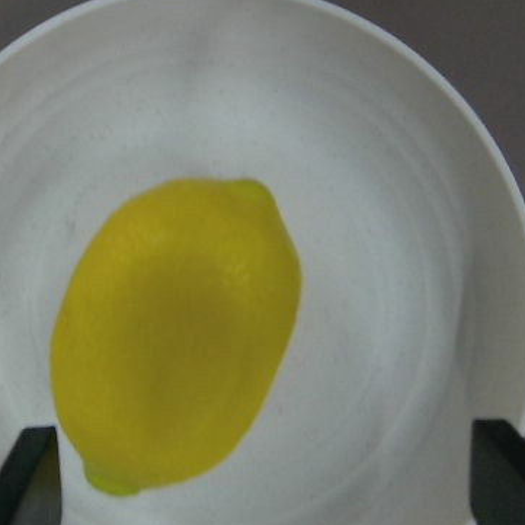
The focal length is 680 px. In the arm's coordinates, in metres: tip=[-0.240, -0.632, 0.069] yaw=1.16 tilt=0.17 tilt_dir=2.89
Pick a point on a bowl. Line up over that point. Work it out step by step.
Bowl: at (151, 85)
Going straight down, the gripper lands at: (258, 421)
Error right in the picture ~ -0.031 m
Error up in the picture ~ 0.098 m
Picture right, in the arm's axes = (cos(yaw), sin(yaw)) = (cos(1.16), sin(1.16)) = (0.399, 0.917)
Picture up, in the arm's axes = (-sin(yaw), cos(yaw)) = (-0.917, 0.399)
Move = error right * picture right + error up * picture up = -0.031 * (0.399, 0.917) + 0.098 * (-0.917, 0.399) = (-0.102, 0.011) m
Goal = tip + move = (-0.240, -0.632) + (-0.102, 0.011) = (-0.342, -0.621) m
Distance to move = sqrt((-0.102)**2 + 0.011**2) = 0.103 m
Lined up to begin with (within 0.02 m)? 0.103 >= 0.02, so no
